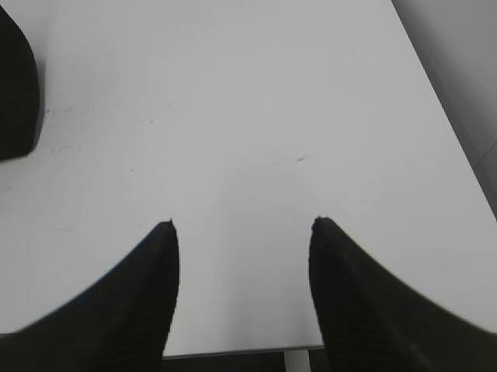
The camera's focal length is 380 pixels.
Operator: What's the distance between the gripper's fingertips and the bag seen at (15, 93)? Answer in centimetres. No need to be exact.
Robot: ~35 cm
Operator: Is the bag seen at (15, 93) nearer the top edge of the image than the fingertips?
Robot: yes
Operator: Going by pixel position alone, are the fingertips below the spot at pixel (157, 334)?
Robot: no
